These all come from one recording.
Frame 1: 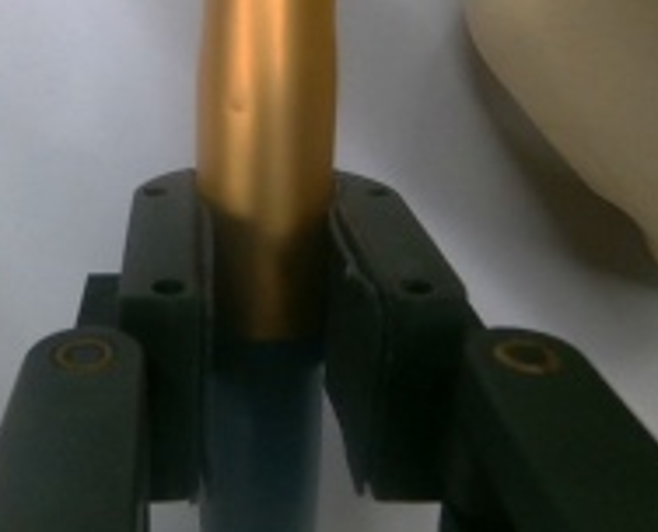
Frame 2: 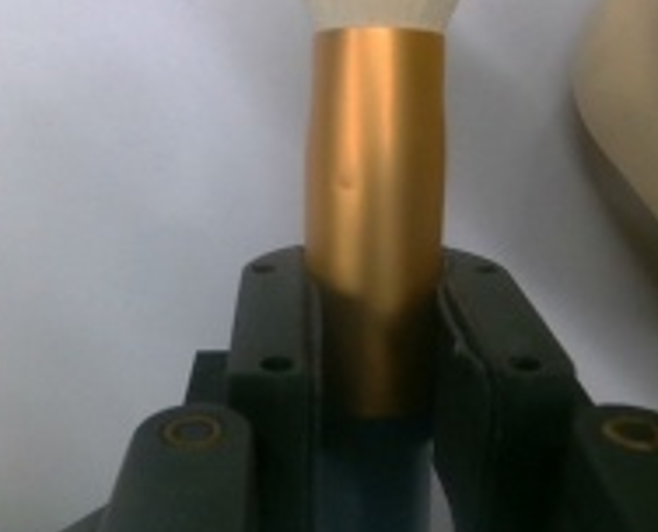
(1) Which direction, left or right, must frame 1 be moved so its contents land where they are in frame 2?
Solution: Right.
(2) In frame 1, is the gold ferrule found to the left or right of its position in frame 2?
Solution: Left.
